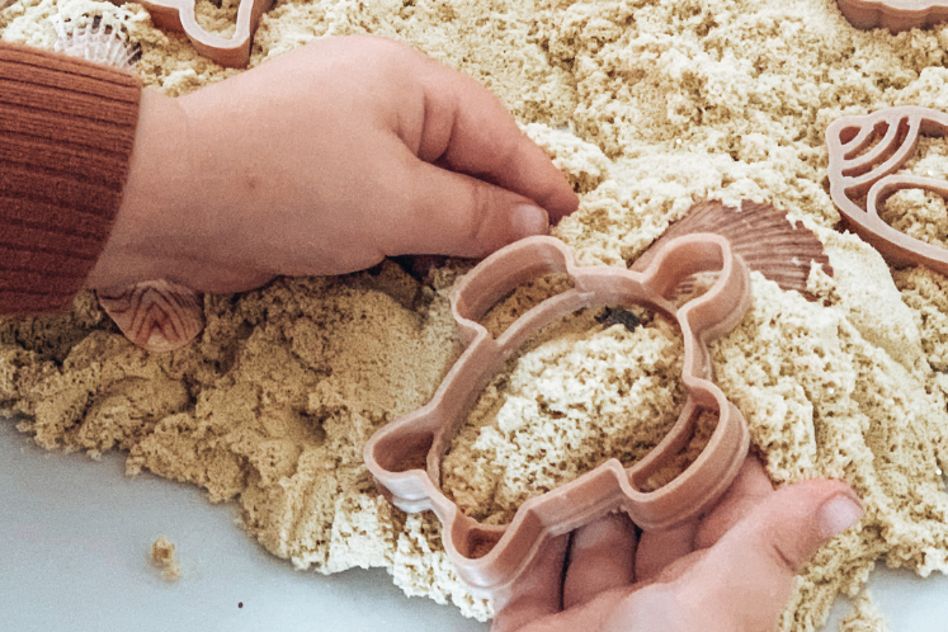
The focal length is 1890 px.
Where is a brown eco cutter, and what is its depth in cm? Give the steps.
Location: (611, 480)
Edges: (409, 513), (746, 274)
Size in pixels = √((746 − 409)² + (513 − 274)²) = 413 px
True size ≈ 8.0 cm
Distance from the camera = focal length × true size ÷ size in pixels = 1890 × 8.0 ÷ 413 = 36.6 cm
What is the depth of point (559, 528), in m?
0.363
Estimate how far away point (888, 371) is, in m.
0.381
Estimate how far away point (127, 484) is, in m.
0.381
